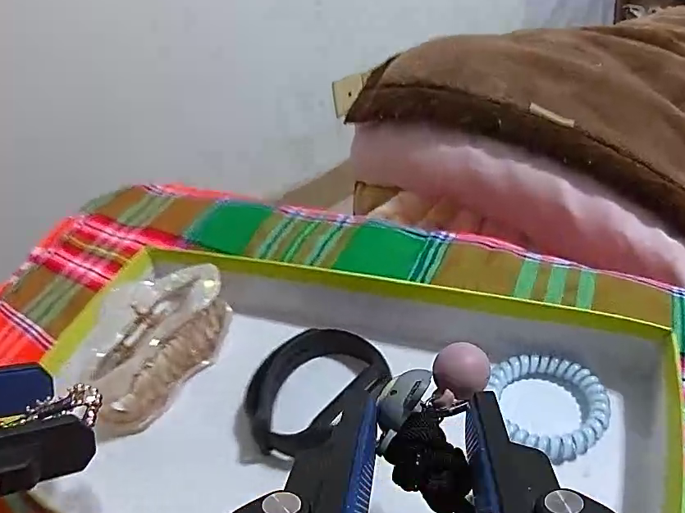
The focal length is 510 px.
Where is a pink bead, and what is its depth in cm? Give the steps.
Pixel: (463, 369)
Opposite edges: (435, 358), (487, 379)
Apparent size = sqrt((487 - 435)^2 + (379 - 358)^2) = 56 px
True size: about 1.5 cm
Distance = focal length * true size / apparent size = 510 * 1.5 / 56 = 13.7 cm
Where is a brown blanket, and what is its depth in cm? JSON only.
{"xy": [668, 102], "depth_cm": 42.5}
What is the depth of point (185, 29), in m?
0.80
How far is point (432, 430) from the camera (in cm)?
12.0
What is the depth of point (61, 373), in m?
0.21
